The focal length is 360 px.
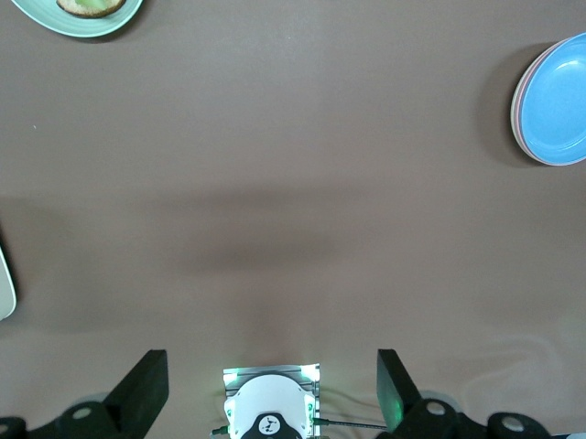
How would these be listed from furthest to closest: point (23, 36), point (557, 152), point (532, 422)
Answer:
point (557, 152)
point (23, 36)
point (532, 422)

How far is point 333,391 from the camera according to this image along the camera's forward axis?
0.750 m

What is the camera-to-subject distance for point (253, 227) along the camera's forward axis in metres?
0.614

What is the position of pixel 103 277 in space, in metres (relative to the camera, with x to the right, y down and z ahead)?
(-0.339, 0.096, 0.622)

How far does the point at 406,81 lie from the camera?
557mm

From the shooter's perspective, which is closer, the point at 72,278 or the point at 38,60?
the point at 38,60

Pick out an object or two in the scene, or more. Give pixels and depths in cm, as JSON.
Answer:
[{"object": "pink plate", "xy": [515, 109], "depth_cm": 57.2}]

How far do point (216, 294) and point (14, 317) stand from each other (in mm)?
363

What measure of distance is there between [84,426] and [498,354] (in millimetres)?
852

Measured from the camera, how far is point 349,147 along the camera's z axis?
0.584 m

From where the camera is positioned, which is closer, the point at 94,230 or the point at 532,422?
the point at 532,422

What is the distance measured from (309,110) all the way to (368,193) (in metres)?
0.173

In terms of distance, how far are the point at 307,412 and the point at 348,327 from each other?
0.184 m

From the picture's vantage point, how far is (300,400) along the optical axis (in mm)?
698

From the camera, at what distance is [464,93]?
1.871 ft

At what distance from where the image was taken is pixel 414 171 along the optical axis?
1.991 feet

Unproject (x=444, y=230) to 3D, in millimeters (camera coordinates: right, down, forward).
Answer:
(272, 14, 649)

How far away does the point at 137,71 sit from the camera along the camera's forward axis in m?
0.520
